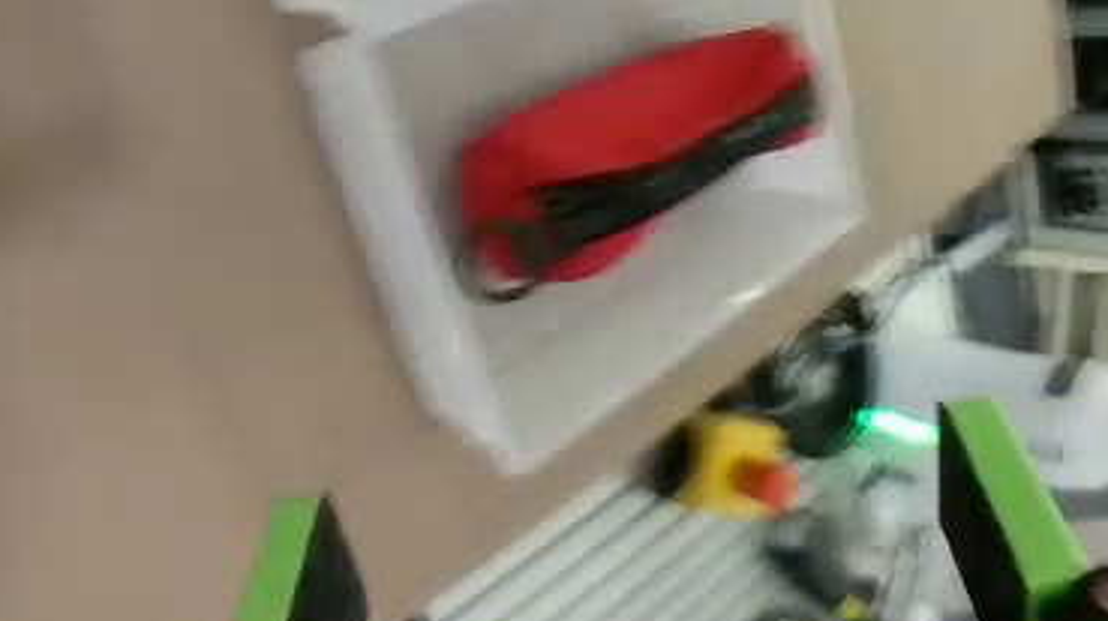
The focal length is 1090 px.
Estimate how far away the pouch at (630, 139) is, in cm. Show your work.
True size ~ 7.8 cm
Edges: (601, 71), (662, 215)
Size in the image = sqrt((662 - 601)**2 + (215 - 71)**2) = 156 px
Distance from the camera = focal length * true size / size in the image = 1090 * 7.8 / 156 = 54.5 cm
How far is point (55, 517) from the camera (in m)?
0.40
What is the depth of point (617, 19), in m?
0.65
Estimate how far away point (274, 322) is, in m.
0.48
